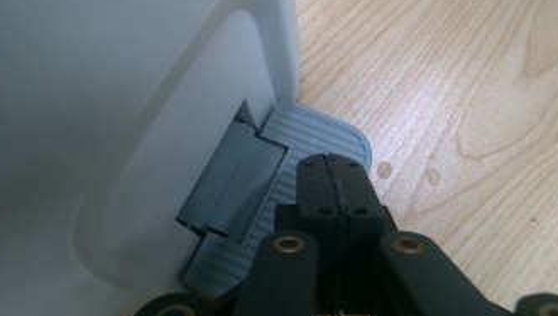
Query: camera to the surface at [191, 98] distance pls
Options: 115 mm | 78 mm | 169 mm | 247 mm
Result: 78 mm
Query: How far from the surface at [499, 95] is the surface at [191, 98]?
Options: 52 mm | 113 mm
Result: 113 mm
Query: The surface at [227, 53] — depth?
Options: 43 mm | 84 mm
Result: 84 mm
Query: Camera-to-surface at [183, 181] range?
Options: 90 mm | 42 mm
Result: 90 mm
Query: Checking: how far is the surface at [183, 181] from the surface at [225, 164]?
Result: 27 mm
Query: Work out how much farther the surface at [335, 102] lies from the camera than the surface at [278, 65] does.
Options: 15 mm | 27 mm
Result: 27 mm
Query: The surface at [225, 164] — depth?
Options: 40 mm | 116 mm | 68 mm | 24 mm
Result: 116 mm
